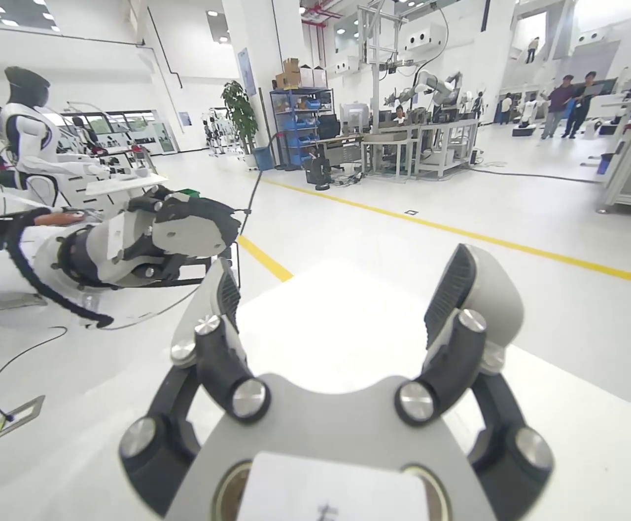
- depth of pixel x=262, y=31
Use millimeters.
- 3990 millimeters
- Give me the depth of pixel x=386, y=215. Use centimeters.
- 252.7 centimeters
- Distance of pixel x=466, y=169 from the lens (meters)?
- 3.882 meters
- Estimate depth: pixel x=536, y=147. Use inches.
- 175.4 inches
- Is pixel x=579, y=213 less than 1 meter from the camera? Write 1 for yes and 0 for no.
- 0
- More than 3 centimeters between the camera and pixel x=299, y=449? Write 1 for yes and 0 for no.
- 1
